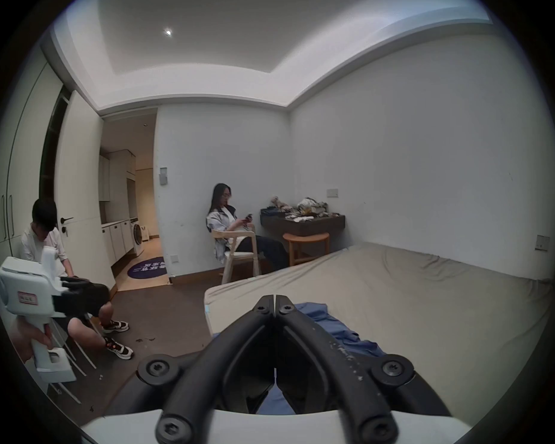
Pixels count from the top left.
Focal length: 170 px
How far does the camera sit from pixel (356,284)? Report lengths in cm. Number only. 82.0
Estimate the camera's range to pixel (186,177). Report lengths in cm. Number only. 180.4
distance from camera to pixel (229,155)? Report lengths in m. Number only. 2.025
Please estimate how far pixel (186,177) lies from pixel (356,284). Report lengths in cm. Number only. 201.2
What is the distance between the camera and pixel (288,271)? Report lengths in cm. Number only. 107.2
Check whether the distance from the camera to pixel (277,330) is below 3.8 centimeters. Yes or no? No
